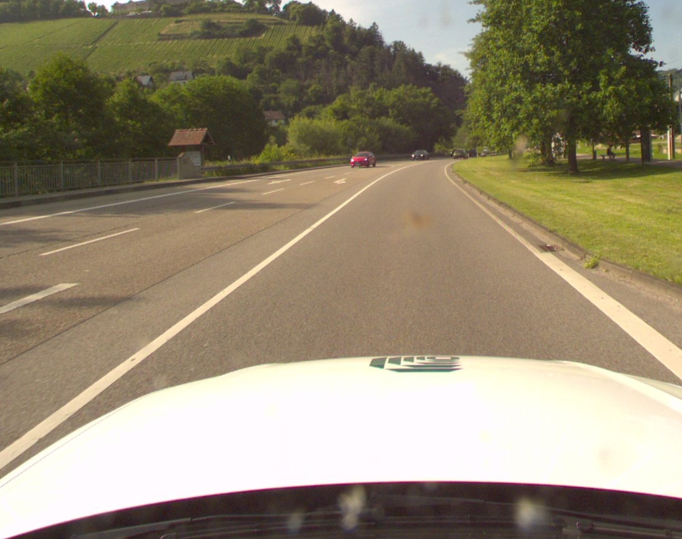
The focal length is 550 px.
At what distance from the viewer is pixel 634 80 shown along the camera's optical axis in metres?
21.6

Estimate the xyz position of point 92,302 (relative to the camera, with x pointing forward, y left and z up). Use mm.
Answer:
(6315, 2551, -271)

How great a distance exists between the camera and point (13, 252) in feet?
31.7

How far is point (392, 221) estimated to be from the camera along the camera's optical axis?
39.0ft

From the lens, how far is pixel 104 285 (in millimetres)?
7090

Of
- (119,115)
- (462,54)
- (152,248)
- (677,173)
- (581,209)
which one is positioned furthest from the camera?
(119,115)

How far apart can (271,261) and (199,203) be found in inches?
412

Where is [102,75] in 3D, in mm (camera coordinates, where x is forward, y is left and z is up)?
(63278, 27018, 21895)

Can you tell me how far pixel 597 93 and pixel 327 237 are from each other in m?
18.6

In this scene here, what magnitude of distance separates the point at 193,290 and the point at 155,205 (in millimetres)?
11846

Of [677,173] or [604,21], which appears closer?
[677,173]

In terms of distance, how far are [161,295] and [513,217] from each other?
8179 millimetres

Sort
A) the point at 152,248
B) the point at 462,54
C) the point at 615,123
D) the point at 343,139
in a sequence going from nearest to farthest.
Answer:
the point at 152,248 < the point at 615,123 < the point at 462,54 < the point at 343,139

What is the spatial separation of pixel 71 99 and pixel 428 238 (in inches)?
1814

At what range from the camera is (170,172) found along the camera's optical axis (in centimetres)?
2975

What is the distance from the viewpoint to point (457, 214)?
1299 cm

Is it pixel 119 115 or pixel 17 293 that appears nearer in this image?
pixel 17 293

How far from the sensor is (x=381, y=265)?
753cm

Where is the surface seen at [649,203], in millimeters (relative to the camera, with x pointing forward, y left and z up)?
(12660, -7555, 1494)

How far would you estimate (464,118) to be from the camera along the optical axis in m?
36.9

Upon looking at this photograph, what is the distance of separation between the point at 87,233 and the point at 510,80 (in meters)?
20.1

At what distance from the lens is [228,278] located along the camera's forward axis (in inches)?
283

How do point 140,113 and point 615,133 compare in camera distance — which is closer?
point 615,133
